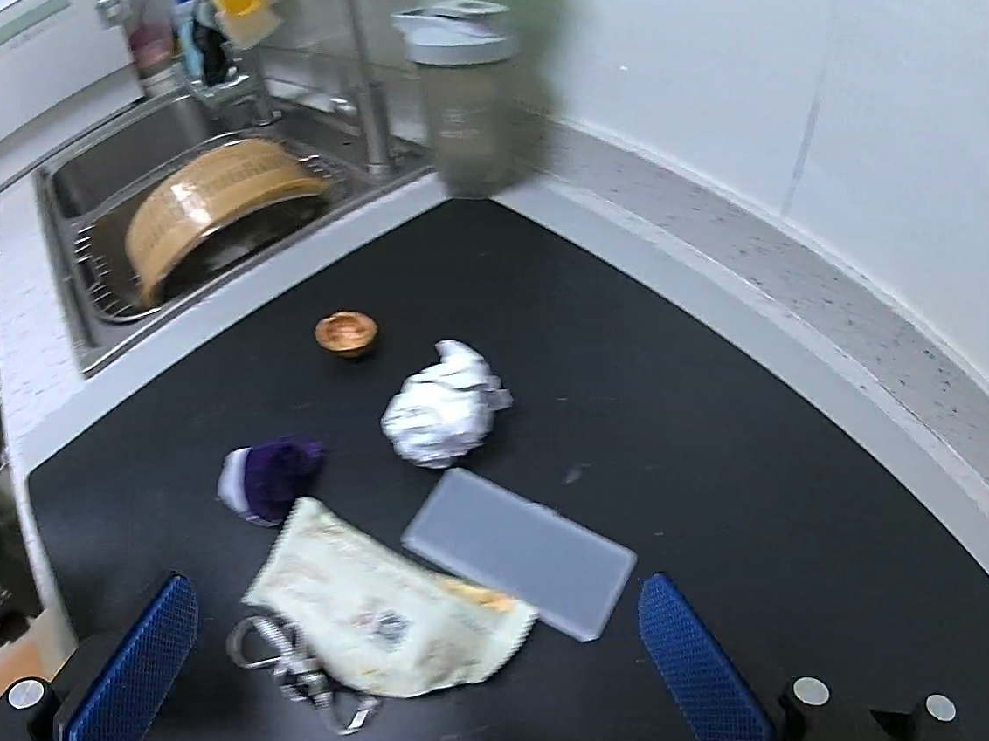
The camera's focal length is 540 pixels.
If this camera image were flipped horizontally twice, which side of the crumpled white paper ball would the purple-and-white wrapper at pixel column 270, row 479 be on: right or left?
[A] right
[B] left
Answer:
[B]
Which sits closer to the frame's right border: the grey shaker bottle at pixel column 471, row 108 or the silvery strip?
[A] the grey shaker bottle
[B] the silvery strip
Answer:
[A]
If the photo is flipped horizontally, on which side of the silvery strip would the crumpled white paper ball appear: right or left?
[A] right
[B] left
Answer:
[B]
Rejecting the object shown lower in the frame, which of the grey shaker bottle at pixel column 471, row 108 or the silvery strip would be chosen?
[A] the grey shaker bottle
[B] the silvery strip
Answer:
[A]
